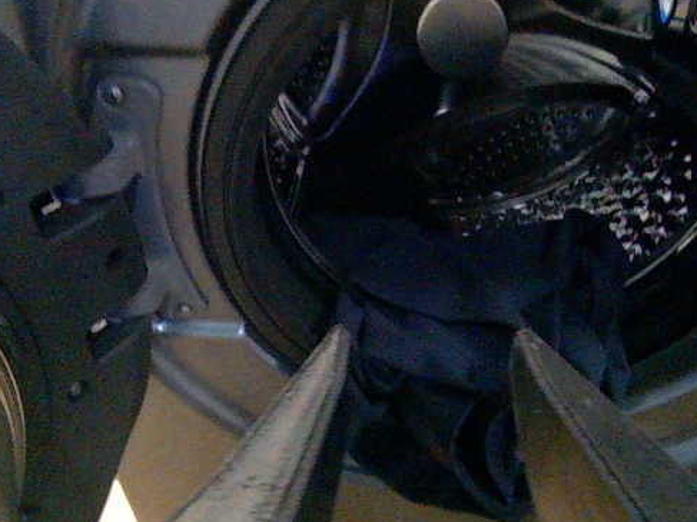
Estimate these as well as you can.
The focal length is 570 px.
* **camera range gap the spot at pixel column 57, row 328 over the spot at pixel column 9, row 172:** 47 mm.
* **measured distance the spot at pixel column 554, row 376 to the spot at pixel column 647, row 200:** 647 mm.
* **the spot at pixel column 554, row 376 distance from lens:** 82 mm.
